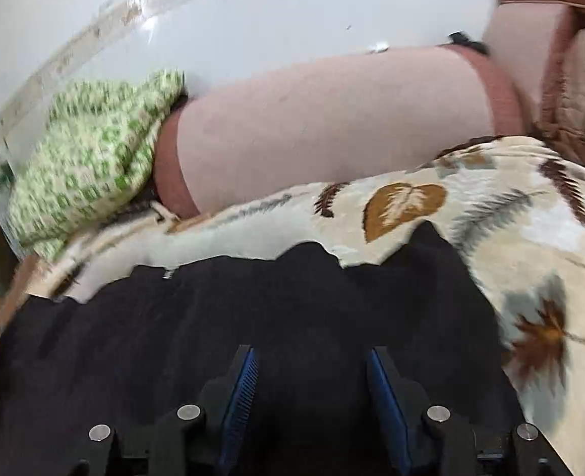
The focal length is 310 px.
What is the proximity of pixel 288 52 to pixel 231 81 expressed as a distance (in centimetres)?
16.7

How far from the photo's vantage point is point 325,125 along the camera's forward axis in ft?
1.761

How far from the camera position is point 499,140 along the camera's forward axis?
1.591ft

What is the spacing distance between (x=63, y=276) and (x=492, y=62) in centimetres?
106.6

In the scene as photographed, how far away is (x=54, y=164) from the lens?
0.530 metres

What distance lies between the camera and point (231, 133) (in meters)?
0.564

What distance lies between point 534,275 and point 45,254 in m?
0.958

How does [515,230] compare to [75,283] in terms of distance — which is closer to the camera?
[515,230]

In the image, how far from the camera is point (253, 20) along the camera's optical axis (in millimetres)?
660

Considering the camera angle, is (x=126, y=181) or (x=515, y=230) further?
(x=126, y=181)

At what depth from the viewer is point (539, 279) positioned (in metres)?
0.233

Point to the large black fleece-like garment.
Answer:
(214, 327)

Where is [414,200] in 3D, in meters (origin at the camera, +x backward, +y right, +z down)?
(-0.424, 0.175, -0.058)

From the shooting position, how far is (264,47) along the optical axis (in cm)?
70.3

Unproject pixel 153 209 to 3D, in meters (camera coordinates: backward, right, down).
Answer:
(-0.640, -0.309, -0.068)

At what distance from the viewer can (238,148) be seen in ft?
1.851

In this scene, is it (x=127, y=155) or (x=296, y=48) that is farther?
(x=296, y=48)

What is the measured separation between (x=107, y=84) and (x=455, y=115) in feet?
2.961
